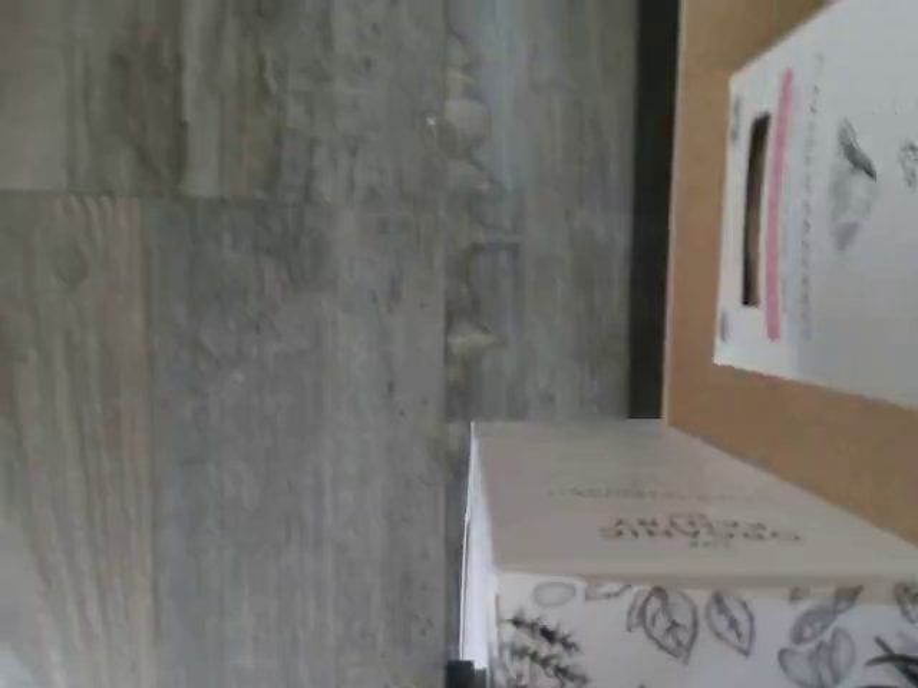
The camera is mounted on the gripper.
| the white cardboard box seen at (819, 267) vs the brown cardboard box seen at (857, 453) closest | white cardboard box |
